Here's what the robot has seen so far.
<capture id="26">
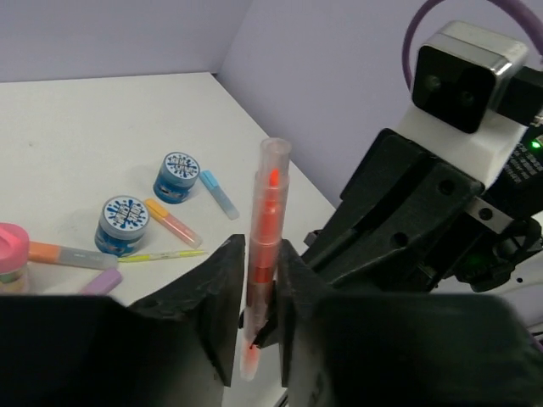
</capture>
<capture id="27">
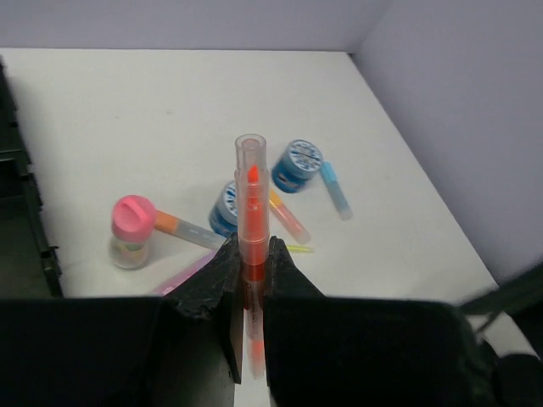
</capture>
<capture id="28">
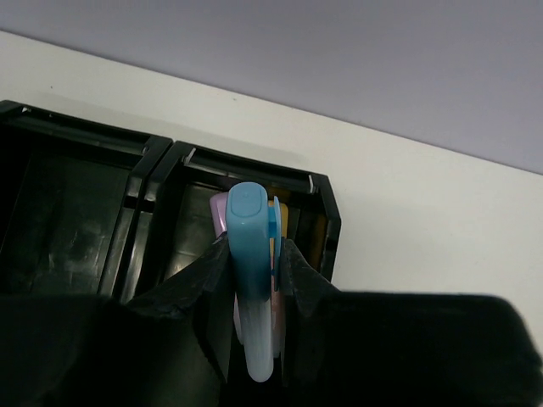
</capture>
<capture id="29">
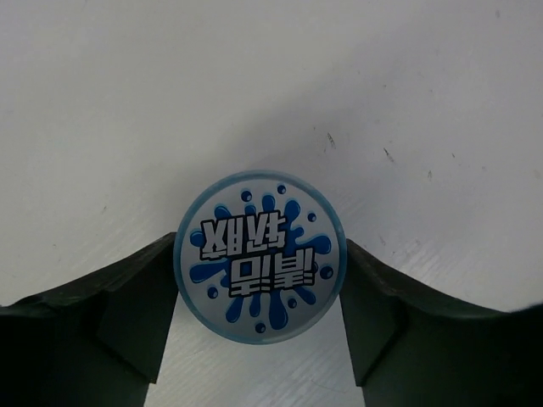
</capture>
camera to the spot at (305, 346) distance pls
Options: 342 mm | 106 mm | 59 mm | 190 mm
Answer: 190 mm
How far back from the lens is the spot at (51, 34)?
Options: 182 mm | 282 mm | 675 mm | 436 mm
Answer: 182 mm
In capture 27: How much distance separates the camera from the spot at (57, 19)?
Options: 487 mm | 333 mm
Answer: 487 mm
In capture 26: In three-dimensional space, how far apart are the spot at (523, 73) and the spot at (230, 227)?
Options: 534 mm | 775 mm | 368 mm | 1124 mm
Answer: 534 mm
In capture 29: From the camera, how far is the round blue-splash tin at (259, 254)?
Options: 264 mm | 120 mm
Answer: 120 mm
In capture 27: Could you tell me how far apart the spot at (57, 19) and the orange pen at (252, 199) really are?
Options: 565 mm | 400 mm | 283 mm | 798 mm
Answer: 565 mm
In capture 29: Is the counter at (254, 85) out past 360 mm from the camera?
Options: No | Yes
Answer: No
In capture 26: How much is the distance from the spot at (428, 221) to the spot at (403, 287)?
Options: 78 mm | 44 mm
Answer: 44 mm
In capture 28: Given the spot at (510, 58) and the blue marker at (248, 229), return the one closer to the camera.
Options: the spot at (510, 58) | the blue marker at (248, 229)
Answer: the blue marker at (248, 229)
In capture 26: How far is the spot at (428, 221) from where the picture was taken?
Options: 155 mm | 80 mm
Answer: 155 mm
